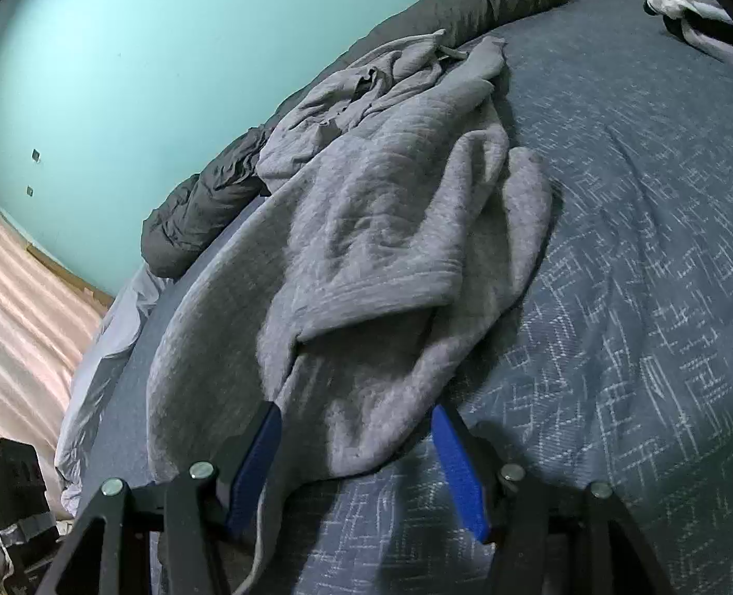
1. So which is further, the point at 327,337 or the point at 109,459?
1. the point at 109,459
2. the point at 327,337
1
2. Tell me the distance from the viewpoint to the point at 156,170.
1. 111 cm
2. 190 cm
1
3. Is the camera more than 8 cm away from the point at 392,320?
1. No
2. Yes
2
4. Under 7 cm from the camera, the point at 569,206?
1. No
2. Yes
1
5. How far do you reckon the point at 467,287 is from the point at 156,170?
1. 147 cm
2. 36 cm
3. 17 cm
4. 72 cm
1
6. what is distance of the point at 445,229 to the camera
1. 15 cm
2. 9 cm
1
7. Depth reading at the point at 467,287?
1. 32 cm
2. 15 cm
2
